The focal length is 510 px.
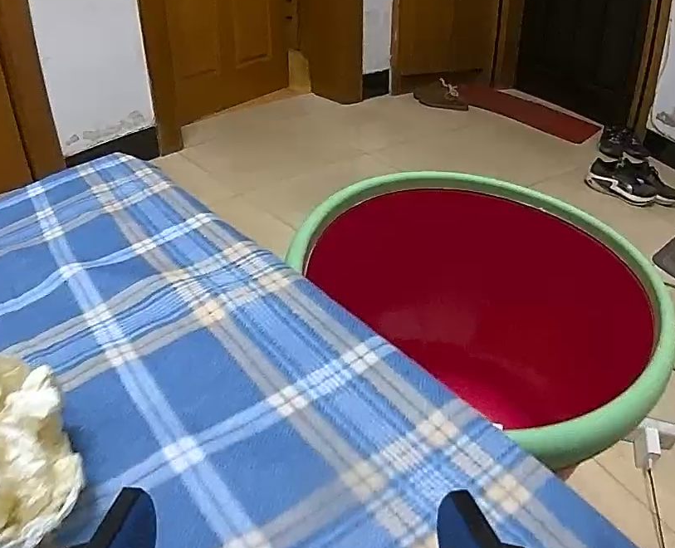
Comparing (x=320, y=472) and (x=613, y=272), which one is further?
(x=613, y=272)

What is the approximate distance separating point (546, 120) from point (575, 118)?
26.0cm

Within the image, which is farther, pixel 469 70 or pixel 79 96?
pixel 469 70

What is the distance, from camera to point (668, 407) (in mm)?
870

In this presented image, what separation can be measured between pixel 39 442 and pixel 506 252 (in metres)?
0.356

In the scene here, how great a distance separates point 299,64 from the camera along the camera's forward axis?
2.539 metres

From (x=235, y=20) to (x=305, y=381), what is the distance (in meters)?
2.216

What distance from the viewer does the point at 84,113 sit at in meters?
1.512

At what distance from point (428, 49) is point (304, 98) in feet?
2.224

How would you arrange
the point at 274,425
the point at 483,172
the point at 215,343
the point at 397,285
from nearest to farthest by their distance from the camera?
the point at 274,425, the point at 215,343, the point at 397,285, the point at 483,172

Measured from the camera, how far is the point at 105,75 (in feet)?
4.917

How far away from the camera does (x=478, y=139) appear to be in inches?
77.32

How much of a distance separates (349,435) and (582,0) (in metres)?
2.785

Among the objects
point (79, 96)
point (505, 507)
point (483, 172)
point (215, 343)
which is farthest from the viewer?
point (483, 172)

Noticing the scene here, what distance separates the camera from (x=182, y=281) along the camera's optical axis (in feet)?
0.851

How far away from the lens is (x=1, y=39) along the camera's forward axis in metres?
1.304

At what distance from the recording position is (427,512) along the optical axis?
0.160 m

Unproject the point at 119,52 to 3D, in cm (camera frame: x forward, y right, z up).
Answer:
(148.8, -70.0, 77.0)

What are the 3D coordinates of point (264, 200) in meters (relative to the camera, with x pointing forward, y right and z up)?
(1.501, -0.213, 0.221)

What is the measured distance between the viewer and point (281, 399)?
0.200m

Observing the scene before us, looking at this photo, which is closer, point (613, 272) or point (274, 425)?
point (274, 425)

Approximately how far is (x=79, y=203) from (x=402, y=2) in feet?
7.269

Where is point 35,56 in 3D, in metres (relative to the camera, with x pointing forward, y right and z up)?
(1.302, -0.914, 0.733)
